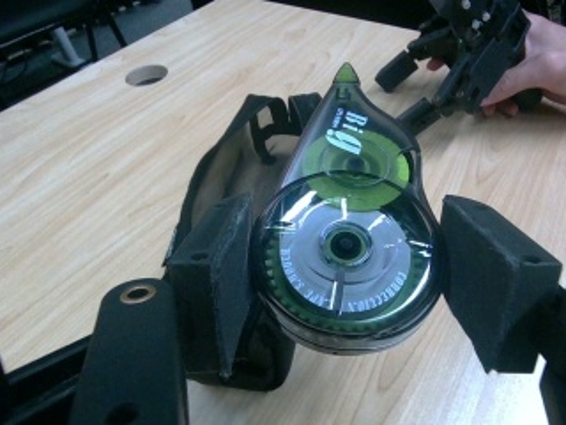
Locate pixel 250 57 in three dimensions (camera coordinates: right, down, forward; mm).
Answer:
(-39, -190, 475)

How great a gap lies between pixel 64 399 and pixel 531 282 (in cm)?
8.3

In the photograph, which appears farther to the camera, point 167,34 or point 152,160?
point 167,34

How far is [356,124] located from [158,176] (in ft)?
0.878

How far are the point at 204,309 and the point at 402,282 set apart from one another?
0.148 feet

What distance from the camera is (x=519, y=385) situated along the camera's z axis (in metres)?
0.199

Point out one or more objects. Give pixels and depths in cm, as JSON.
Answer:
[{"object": "tape dispenser", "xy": [344, 239], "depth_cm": 9.2}]

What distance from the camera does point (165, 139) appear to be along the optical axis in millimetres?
380

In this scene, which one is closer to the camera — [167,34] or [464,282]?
[464,282]

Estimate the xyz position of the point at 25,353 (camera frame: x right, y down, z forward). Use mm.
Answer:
(-156, 86, 244)

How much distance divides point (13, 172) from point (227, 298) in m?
0.375

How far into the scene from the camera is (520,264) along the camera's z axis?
0.068 meters

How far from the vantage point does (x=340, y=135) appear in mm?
106

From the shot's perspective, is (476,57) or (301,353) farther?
(476,57)

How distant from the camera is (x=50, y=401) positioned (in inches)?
2.50

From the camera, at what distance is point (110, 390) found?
0.052m

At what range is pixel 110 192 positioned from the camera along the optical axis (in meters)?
0.335

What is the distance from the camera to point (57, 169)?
1.194 feet
